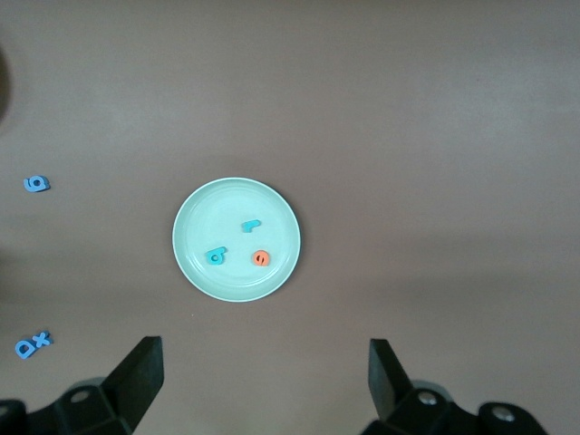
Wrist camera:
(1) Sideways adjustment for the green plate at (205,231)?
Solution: 0.13 m left, more or less.
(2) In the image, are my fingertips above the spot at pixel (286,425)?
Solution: Yes.
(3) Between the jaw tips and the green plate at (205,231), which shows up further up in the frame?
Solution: The green plate at (205,231) is further up in the frame.
